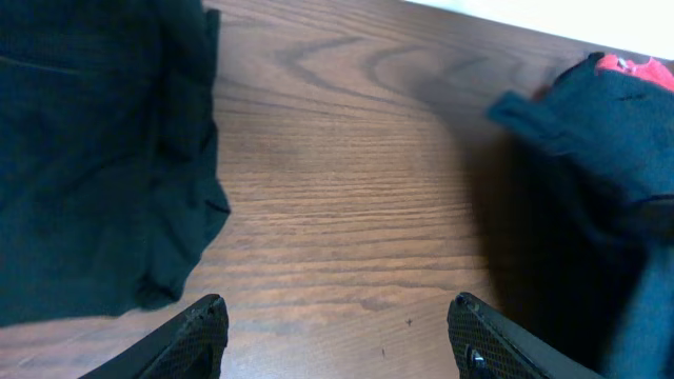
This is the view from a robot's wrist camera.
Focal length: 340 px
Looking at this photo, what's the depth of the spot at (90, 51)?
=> ~0.220 m.
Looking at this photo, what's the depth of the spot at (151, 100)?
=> ~0.236 m.
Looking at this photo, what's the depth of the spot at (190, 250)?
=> ~0.234 m.
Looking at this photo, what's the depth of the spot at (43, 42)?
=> ~0.214 m.
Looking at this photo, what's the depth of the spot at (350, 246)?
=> ~0.321 m.
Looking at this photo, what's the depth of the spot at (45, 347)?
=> ~0.214 m.
